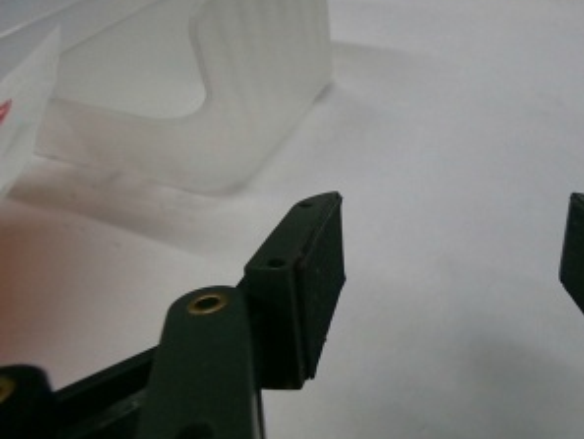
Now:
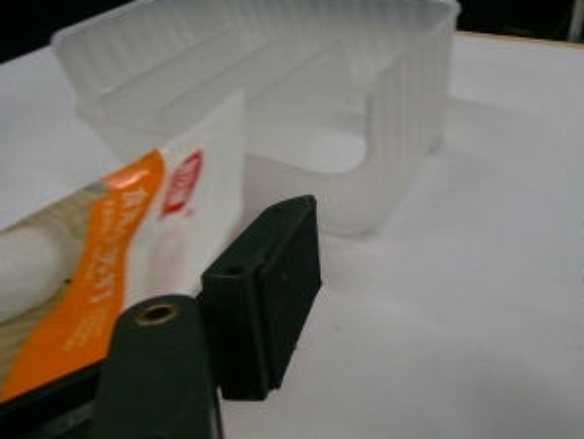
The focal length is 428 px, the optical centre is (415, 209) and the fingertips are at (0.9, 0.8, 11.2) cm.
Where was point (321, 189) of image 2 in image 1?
[158, 138]
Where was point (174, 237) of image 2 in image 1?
out of view
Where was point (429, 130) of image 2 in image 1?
[309, 75]
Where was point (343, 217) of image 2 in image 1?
[193, 170]
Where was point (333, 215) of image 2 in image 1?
[182, 168]
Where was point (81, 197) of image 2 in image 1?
out of view
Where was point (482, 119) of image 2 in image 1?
[378, 64]
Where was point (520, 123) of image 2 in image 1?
[417, 66]
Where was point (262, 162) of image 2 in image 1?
[73, 106]
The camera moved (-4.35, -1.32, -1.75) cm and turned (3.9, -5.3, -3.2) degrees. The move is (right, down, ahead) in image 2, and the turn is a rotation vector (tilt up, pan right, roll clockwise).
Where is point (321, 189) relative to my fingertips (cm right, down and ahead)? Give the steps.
In image 1: (158, 138)
Lens distortion: small
With the camera's turn undone = (158, 138) rotated by (-3.9, 5.3, 3.2) degrees = (215, 158)
Shift in x = 215 - 321 = -106 px
Pixels from centre = 215 - 415 = -200 px
Depth = (focal length * move right - pixels from centre * move ahead) / shift = (428 * (-4.35) - (-200) * (-1.75)) / (-106) = (-1861.8 - 350) / (-106) = -2211.8 / (-106) = 20.9 cm
Right of the camera = (x - centre x) * depth / focal length = (321 - 415) * 20.9 / 428 = -4.6 cm
Down from the camera = (y - centre y) * depth / focal length = (189 - 209) * 20.9 / 428 = -1.0 cm
Offset = (right, down, depth) - fingertips = (-4.6, -1.0, 20.9) - (0.9, 0.8, 11.2) = (-5.5, -1.8, 9.7) cm
Would closing now pinch that exact spot? no
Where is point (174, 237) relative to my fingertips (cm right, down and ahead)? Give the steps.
In image 1: out of view, so can't triangulate
Depth: about 18.1 cm
Right of the camera = (x - centre x) * depth / focal length = (174 - 415) * 18.1 / 428 = -10.2 cm
Down from the camera = (y - centre y) * depth / focal length = (237 - 209) * 18.1 / 428 = 1.2 cm
Offset = (right, down, depth) - fingertips = (-10.2, 1.2, 18.1) - (0.9, 0.8, 11.2) = (-11.1, 0.4, 6.9) cm
Would closing now pinch that exact spot? no
